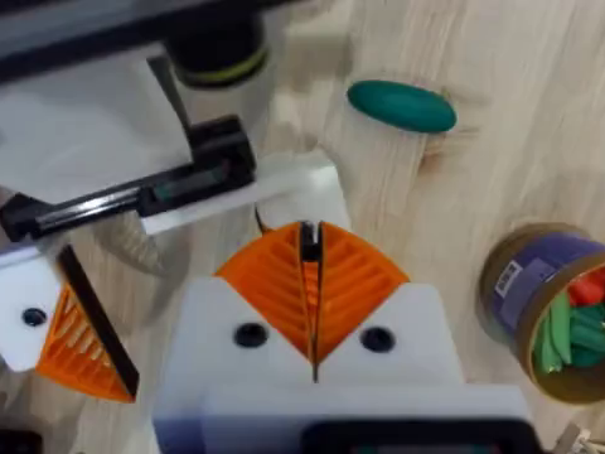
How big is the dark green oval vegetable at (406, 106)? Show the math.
Real size ≈ 8.9 cm
Endpoints: (348, 89), (455, 121)
Apparent size = sqrt((455 - 348)^2 + (121 - 89)^2) = 112 px
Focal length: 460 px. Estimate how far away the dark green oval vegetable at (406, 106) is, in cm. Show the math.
Depth = focal length * real size / apparent size = 460 * 8.9 / 112 = 36.6 cm
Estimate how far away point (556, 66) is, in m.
0.393
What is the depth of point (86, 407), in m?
0.438
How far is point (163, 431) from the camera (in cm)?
10.4
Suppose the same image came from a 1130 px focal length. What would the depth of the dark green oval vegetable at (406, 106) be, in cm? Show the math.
Depth = focal length * real size / apparent size = 1130 * 8.9 / 112 = 89.8 cm
